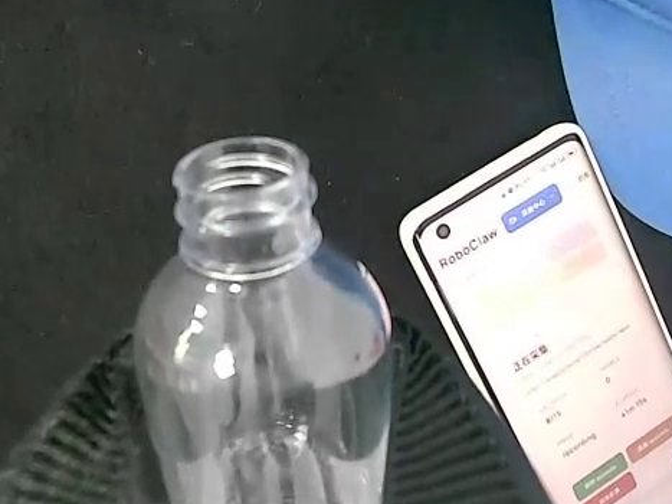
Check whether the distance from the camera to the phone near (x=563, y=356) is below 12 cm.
No
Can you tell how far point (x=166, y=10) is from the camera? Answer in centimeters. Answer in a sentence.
Point (x=166, y=10) sits about 20.2 cm away.
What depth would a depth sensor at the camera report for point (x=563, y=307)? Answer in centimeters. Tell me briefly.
Approximately 24.1 cm.
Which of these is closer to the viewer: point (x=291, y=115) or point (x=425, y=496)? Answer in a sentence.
I'd say point (x=425, y=496).
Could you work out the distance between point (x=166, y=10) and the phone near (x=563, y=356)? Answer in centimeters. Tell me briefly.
About 18.1 cm apart.
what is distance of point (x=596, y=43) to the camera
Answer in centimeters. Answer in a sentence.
It's roughly 22.7 cm from the lens.
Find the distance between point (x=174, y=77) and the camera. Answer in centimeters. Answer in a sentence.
The camera is 20.4 cm from point (x=174, y=77).
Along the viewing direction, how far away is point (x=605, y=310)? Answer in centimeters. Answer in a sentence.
It's roughly 24.6 cm from the lens.
